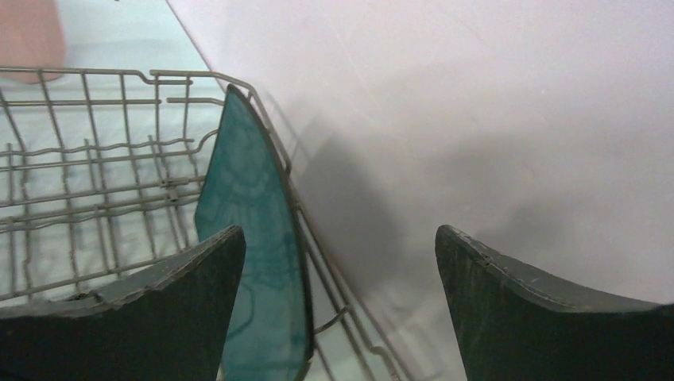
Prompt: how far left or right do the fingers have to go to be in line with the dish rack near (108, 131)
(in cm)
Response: 25.2 left

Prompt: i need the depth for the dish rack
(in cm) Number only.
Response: 37.1

